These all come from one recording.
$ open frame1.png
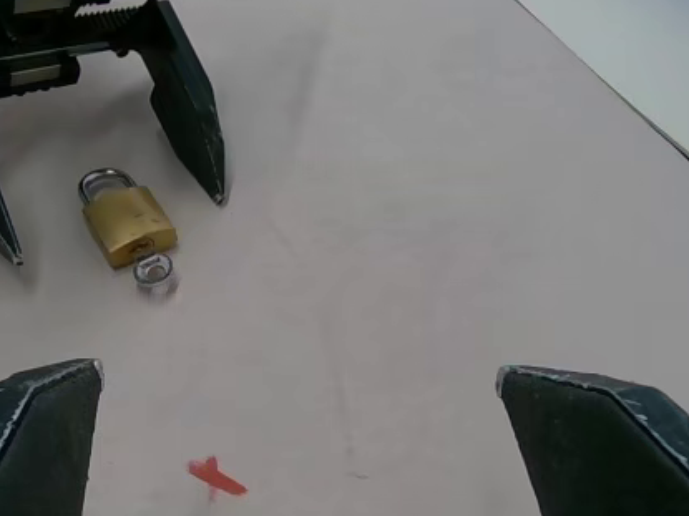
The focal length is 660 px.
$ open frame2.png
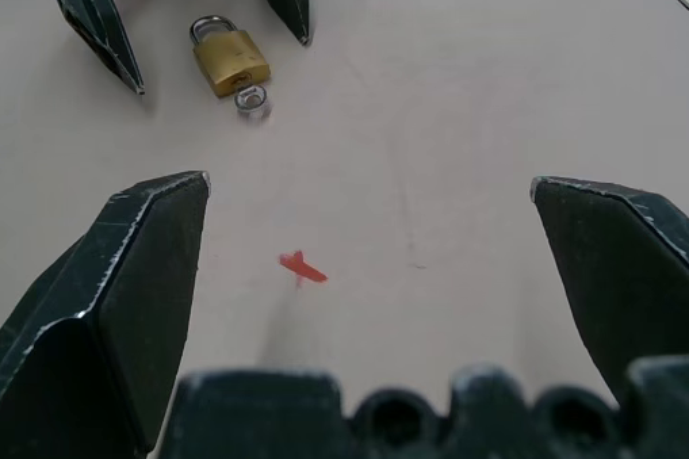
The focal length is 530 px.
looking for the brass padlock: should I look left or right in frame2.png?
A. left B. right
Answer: A. left
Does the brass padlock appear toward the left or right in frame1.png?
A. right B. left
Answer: B. left
